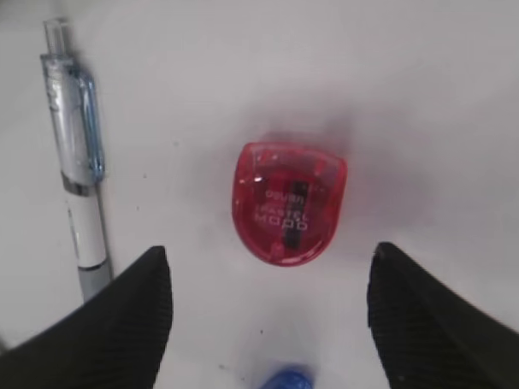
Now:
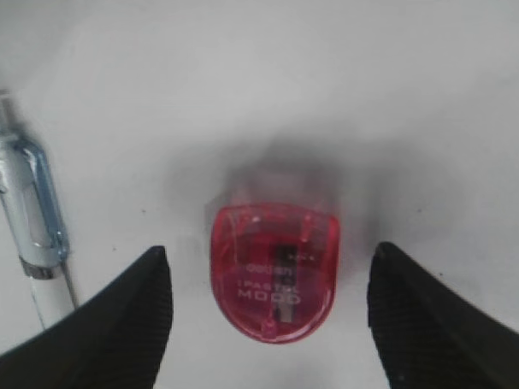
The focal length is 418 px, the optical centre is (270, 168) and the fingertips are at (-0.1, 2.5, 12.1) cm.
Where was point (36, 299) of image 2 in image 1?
[71, 213]
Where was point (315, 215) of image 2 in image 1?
[327, 156]
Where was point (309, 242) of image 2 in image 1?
[320, 178]
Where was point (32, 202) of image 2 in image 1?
[78, 123]
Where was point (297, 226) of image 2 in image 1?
[311, 163]
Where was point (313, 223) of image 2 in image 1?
[325, 163]
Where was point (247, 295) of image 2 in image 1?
[262, 219]
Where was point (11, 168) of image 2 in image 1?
[64, 90]
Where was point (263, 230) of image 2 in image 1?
[281, 165]
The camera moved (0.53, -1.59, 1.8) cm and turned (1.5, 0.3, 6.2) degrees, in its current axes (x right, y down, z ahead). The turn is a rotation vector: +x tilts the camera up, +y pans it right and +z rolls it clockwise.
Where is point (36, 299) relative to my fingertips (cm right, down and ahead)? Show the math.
Same point in image 1: (71, 213)
Lens distortion: small
Without the rotation = (71, 213) rotated by (-1.5, -0.3, -6.2) degrees = (74, 246)
Disparity in y = 246 - 299 = -53 px
Pixels from centre = 246 - 168 = 78 px
Depth = (focal length · move down - pixels from centre · move ahead) / disparity = (418 · (-1.59) - 78 · 1.8) / (-53) = (-664.62 - 140.4) / (-53) = -805.02 / (-53) = 15.2 cm
Right of the camera = (x - centre x) · depth / focal length = (36 - 270) · 15.2 / 418 = -8.5 cm
Down from the camera = (y - centre y) · depth / focal length = (299 - 168) · 15.2 / 418 = 4.8 cm
Offset = (right, down, depth) - fingertips = (-8.5, 4.8, 15.2) - (-0.1, 2.5, 12.1) = (-8.4, 2.3, 3.1) cm
If I closed now, would that point be between the fingertips? no
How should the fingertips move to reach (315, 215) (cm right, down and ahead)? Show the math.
Same point in image 1: (327, 156)
Lens distortion: small
Without the rotation = (327, 156) rotated by (-1.5, -0.3, -6.2) degrees = (324, 161)
Disparity in y = 161 - 215 = -54 px
Pixels from centre = 161 - 168 = -7 px
Depth = (focal length · move down - pixels from centre · move ahead) / disparity = (418 · (-1.59) - (-7) · 1.8) / (-54) = (-664.62 - (-12.6)) / (-54) = -652.02 / (-54) = 12.1 cm
Right of the camera = (x - centre x) · depth / focal length = (315 - 270) · 12.1 / 418 = 1.3 cm
Down from the camera = (y - centre y) · depth / focal length = (215 - 168) · 12.1 / 418 = 1.4 cm
Offset = (right, down, depth) - fingertips = (1.3, 1.4, 12.1) - (-0.1, 2.5, 12.1) = (1.4, -1.1, 0.0) cm
If I closed now, would that point be between the fingertips? maybe
